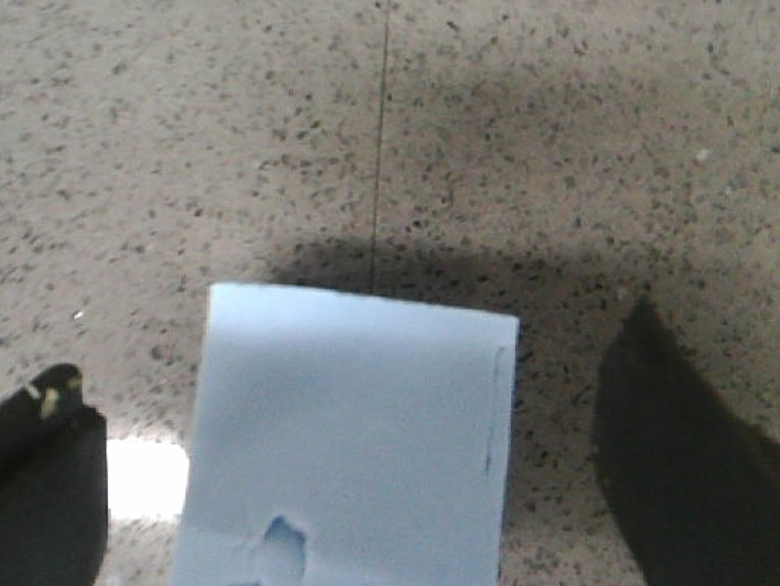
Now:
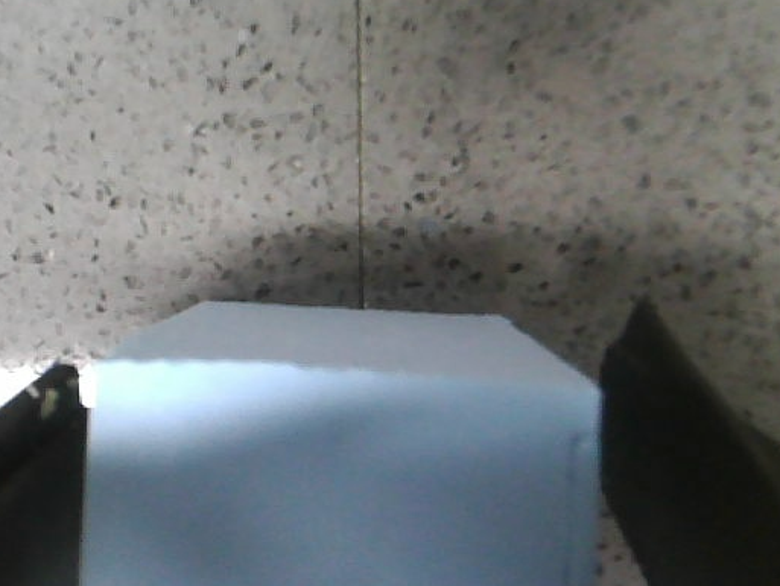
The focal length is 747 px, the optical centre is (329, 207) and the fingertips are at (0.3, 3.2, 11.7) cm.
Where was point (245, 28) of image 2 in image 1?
[302, 96]
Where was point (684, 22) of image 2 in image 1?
[611, 114]
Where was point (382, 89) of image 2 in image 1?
[395, 145]
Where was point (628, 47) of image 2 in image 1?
[570, 129]
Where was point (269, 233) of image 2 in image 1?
[307, 242]
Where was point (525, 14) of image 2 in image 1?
[499, 101]
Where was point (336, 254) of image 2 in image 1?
[355, 261]
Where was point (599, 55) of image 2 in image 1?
[549, 133]
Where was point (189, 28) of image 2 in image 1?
[263, 94]
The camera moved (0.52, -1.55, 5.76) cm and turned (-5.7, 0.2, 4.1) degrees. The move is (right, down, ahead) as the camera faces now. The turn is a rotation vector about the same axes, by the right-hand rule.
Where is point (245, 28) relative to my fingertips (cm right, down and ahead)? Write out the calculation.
Same point in image 1: (302, 96)
Lens distortion: small
Corrected for the turn = (302, 96) rotated by (5.7, -0.2, -4.1) degrees = (288, 21)
Disparity in x = 288 - 245 = 43 px
Pixels from centre = 288 - 329 = -41 px
Depth = (focal length * move right - pixels from centre * move ahead) / disparity = (747 * 0.52 - (-41) * 5.76) / 43 = (388.44 - (-236.16)) / 43 = 624.6 / 43 = 14.5 cm
Right of the camera = (x - centre x) * depth / focal length = (245 - 329) * 14.5 / 747 = -1.6 cm
Down from the camera = (y - centre y) * depth / focal length = (28 - 207) * 14.5 / 747 = -3.5 cm
From the fingertips = (right, down, depth) - fingertips = (-1.6, -3.5, 14.5) - (0.3, 3.2, 11.7) = (-1.9, -6.7, 2.8) cm
Is that point where the fingertips would close? no
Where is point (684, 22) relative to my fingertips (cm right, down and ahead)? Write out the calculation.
Same point in image 1: (611, 114)
Lens distortion: small
Corrected for the turn = (611, 114) rotated by (5.7, -0.2, -4.1) degrees = (603, 17)
Disparity in x = 603 - 684 = -81 px
Pixels from centre = 603 - 329 = 274 px
Depth = (focal length * move right - pixels from centre * move ahead) / disparity = (747 * 0.52 - 274 * 5.76) / (-81) = (388.44 - 1578.24) / (-81) = -1189.8 / (-81) = 14.7 cm
Right of the camera = (x - centre x) * depth / focal length = (684 - 329) * 14.7 / 747 = 7.0 cm
Down from the camera = (y - centre y) * depth / focal length = (22 - 207) * 14.7 / 747 = -3.6 cm
From the fingertips = (right, down, depth) - fingertips = (7.0, -3.6, 14.7) - (0.3, 3.2, 11.7) = (6.7, -6.8, 3.0) cm
Is that point where the fingertips would close? no
